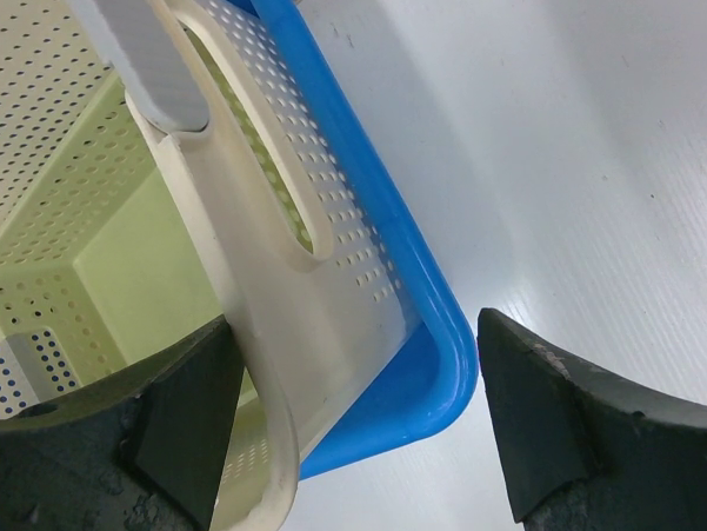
The estimated depth of pixel x=317, y=236 from the camera is 17.9 centimetres.
Pixel x=140, y=227 has a depth from the camera of 42.3 centimetres.
The scene depth at pixel x=115, y=407 is 7.6 centimetres.
Comparing pixel x=659, y=407 with pixel x=375, y=370, the object at greater depth is pixel x=375, y=370.
In this image, the depth of pixel x=489, y=57 is roughly 30.1 centimetres.
The picture puts pixel x=125, y=73 at a depth of 12.3 centimetres.
The segment joining pixel x=659, y=407 and pixel x=317, y=236 has a length of 12.9 centimetres.
The distance separating pixel x=375, y=370 and pixel x=489, y=57 is roughly 23.2 centimetres.
